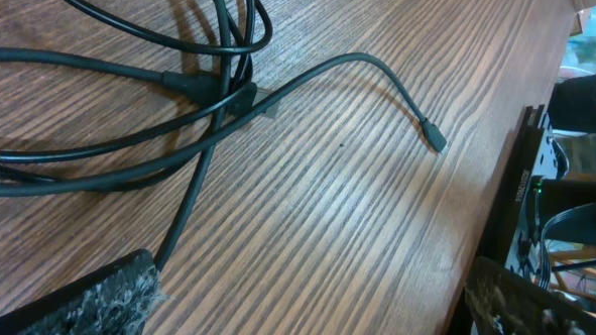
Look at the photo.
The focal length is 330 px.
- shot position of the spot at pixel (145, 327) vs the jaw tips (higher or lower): lower
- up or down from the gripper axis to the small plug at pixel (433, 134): down
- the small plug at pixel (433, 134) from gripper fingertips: 19.4 cm
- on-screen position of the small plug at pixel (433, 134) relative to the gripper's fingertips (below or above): above
